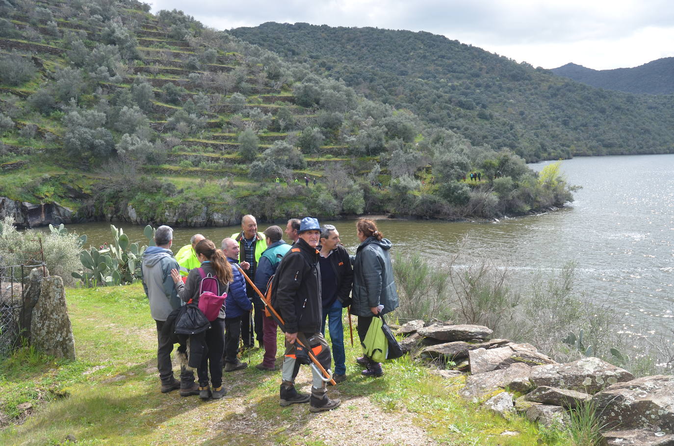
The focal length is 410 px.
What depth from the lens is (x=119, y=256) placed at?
1557 cm

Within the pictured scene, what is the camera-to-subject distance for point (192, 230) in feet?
116

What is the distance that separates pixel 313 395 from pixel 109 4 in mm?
82836

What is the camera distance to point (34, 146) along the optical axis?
131ft

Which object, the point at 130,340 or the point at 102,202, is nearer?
the point at 130,340

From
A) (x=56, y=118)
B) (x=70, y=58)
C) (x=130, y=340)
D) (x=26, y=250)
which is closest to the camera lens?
(x=130, y=340)

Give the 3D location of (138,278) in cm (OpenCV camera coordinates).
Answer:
(-740, 208, 1518)

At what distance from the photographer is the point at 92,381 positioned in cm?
605

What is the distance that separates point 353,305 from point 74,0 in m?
81.3

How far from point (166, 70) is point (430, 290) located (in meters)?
55.0

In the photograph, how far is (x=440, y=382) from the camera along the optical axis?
582cm

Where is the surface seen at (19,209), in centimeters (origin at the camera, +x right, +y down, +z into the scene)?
(-2711, -119, 3472)

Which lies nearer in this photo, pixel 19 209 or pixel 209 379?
pixel 209 379

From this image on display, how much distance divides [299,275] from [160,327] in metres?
2.23

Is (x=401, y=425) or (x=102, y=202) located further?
(x=102, y=202)

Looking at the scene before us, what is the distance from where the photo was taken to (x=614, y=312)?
14508 millimetres

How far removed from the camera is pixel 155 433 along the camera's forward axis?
439 centimetres

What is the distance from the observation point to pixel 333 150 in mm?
48844

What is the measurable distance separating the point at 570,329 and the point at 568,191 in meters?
38.3

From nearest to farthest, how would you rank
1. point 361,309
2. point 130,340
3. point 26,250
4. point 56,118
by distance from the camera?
point 361,309 < point 130,340 < point 26,250 < point 56,118

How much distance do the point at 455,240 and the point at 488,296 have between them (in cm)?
1882

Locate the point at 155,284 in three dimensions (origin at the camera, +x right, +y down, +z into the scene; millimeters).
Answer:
(-2325, 784, 5219)

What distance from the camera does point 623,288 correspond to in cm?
1836
